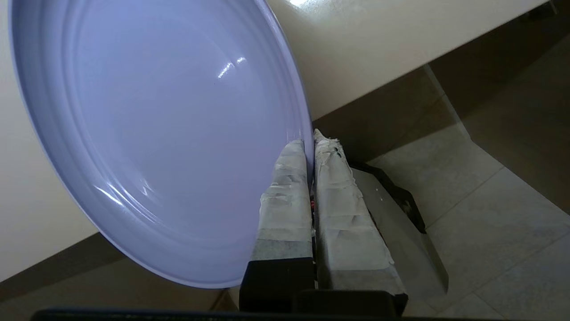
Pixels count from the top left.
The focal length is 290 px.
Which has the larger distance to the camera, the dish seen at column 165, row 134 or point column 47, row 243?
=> Point column 47, row 243.
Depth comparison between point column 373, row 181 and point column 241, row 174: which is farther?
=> Point column 373, row 181.
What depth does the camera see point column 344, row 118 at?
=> About 1101 mm.
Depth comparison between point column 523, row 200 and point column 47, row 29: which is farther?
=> Point column 523, row 200.
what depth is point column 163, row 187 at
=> About 188 mm.
